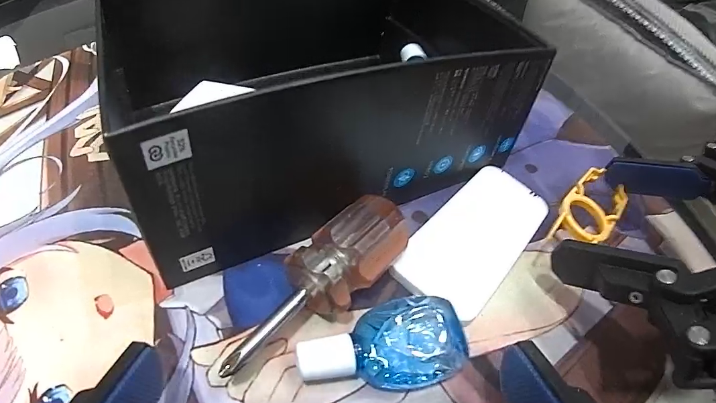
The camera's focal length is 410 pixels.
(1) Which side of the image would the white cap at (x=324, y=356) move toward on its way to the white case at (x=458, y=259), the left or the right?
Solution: right
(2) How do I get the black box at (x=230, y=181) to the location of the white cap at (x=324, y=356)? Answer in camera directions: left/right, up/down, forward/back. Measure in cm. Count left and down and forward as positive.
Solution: (-2.8, 5.3, 0.1)
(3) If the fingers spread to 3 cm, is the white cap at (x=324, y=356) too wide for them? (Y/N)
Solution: N
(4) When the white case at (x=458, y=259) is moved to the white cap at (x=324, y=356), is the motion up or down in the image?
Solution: down
